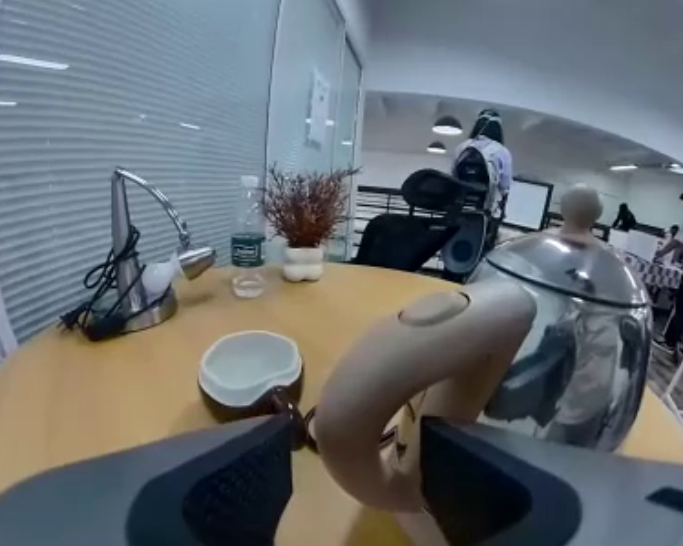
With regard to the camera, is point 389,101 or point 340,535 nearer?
point 340,535

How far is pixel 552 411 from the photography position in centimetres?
9.2

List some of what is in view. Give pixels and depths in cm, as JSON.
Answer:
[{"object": "handle", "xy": [404, 373], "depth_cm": 10.0}]

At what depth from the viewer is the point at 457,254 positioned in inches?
77.50

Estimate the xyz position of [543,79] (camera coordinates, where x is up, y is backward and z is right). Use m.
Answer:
(2.155, -2.236, 2.143)

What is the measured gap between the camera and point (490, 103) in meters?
2.540

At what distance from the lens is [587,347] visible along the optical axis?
0.089m

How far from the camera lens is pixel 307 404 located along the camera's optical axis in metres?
0.267

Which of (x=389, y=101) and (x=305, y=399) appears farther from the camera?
(x=389, y=101)

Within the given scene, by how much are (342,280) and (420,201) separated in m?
0.445

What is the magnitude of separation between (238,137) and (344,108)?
1715 millimetres

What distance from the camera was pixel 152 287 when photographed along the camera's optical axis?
1.351ft

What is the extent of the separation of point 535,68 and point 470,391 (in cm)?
372.9

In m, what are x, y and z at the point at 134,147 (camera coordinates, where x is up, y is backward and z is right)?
(0.317, -0.572, -0.514)

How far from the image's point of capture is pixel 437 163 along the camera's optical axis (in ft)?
11.904

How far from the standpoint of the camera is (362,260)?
1.013 metres

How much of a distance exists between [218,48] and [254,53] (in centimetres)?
24.5

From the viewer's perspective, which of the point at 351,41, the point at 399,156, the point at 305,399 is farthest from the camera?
the point at 399,156
